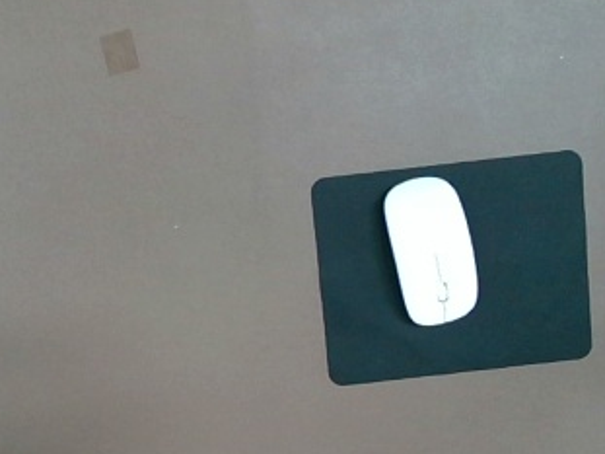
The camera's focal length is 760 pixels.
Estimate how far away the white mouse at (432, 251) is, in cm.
57.5
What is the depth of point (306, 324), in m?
0.586
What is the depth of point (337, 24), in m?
0.557
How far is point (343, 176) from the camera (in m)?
0.572
